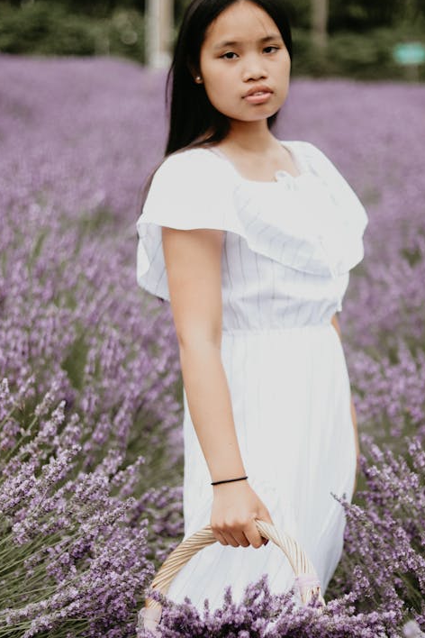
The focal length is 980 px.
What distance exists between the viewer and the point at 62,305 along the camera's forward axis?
2.82 metres

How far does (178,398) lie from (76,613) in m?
1.56

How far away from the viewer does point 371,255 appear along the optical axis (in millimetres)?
5074

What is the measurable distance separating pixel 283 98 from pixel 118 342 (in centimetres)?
103

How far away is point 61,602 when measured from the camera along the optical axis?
5.21ft

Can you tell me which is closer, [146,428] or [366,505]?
[366,505]

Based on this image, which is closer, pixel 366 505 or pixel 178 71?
pixel 178 71

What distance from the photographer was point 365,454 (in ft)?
8.80

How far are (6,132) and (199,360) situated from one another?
17.9 ft

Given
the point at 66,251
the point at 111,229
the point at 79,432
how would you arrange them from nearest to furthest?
the point at 79,432 → the point at 66,251 → the point at 111,229

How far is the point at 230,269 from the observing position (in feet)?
5.65

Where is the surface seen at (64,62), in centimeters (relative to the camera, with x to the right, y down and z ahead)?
(-230, -398, 1540)

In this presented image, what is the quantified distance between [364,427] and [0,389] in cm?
161

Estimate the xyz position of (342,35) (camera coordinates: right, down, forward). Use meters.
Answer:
(3.85, -8.37, 28.93)

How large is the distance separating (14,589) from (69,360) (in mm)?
1045

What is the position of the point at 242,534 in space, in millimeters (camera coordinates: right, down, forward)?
(47, 337, 1520)

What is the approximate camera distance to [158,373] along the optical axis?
270 cm

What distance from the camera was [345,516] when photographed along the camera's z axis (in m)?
1.87

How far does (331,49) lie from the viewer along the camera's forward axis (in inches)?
1041

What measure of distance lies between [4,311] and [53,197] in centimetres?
154

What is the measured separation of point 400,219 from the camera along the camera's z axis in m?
5.12

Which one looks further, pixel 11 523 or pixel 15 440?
pixel 15 440

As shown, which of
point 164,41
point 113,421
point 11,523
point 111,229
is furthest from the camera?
point 164,41
